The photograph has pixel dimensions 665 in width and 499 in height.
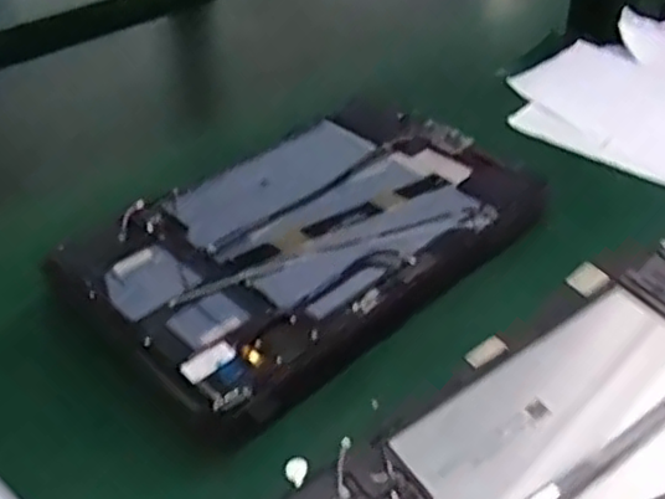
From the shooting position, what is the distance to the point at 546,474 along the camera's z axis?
0.953 feet

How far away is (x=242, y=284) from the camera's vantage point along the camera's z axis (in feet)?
1.295

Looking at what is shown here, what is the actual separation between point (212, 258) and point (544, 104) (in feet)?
0.956

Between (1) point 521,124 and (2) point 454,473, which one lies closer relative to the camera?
(2) point 454,473

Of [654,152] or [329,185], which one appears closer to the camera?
[329,185]

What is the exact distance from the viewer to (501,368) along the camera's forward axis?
13.08 inches

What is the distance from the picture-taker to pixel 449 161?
1.561 feet

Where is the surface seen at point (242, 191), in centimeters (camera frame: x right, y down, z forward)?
(-5.2, -3.3, 46.1)

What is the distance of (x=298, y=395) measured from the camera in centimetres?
34.7

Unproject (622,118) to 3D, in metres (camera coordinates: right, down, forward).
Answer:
(0.205, -0.093, 0.555)

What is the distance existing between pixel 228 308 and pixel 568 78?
1.122 feet

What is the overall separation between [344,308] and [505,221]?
12.6 centimetres

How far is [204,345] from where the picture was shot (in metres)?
0.366

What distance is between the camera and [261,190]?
0.462 meters

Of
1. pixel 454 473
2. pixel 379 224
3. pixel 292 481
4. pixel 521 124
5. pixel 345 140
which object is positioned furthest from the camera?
pixel 521 124

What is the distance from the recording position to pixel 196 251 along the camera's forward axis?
0.416 m

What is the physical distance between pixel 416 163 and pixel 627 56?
241mm

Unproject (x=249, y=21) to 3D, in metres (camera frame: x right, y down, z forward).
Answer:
(-0.090, -0.249, 0.874)

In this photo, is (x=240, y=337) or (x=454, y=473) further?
(x=240, y=337)

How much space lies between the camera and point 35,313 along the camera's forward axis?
1.319 feet

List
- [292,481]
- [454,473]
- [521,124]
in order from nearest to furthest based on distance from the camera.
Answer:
[454,473] < [292,481] < [521,124]

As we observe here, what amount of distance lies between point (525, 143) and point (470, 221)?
130mm

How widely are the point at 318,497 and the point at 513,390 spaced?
90mm
